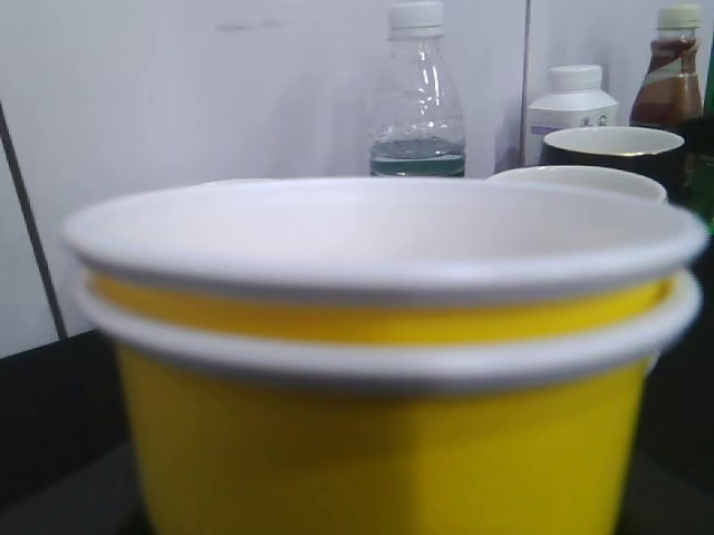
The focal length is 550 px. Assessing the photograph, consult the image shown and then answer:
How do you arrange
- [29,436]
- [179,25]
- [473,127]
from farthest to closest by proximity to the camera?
[473,127], [179,25], [29,436]

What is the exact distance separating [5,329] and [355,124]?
26.3cm

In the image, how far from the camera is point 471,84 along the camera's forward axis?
1.399ft

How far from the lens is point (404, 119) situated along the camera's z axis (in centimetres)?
30.5

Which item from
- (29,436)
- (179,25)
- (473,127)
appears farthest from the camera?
(473,127)

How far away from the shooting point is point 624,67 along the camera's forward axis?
0.51 metres

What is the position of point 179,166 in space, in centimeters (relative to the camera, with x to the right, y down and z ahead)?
(-11.4, -5.3, 35.3)

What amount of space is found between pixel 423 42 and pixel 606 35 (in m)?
0.27

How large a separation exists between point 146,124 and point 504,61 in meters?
0.27

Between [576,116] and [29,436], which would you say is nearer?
[29,436]

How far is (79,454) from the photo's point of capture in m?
0.23

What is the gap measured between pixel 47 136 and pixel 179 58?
3.48 inches

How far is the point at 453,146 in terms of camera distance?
305 mm

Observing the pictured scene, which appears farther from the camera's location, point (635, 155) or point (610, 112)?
point (610, 112)

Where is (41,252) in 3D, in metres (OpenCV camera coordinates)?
(-0.180, 0.002, 0.317)

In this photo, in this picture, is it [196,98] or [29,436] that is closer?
[29,436]

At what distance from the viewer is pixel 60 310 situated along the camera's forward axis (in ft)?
1.07

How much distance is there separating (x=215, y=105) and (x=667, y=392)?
0.30 meters

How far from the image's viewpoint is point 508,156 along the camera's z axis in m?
0.46

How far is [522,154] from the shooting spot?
463mm

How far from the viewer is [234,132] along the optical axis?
36.8 centimetres

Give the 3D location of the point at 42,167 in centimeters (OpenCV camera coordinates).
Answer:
(-17.5, -4.6, 30.9)

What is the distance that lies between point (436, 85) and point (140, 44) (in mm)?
175
